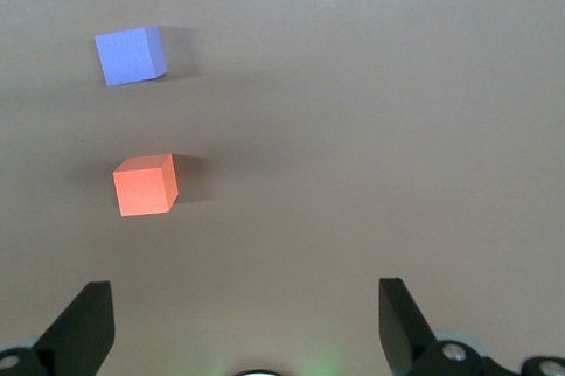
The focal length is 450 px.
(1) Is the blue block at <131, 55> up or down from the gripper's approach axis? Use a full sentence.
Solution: To aim directly at the blue block at <131, 55>, the end effector must shift, in its own frame, up.
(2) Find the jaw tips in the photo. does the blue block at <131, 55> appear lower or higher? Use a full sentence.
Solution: In the photo, the blue block at <131, 55> appears higher than the jaw tips.
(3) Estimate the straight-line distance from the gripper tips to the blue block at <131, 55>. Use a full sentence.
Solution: The distance from the fingertips to the blue block at <131, 55> is 41.3 cm.
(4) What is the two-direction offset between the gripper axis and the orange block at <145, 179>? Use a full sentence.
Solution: To center the orange block at <145, 179> on the tool axis, the gripper moves 15.1 cm to the left and 5.9 cm down.
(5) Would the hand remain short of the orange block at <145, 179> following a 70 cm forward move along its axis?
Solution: no
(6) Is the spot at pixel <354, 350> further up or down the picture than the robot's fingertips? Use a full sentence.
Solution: The spot at pixel <354, 350> is further down in the picture.
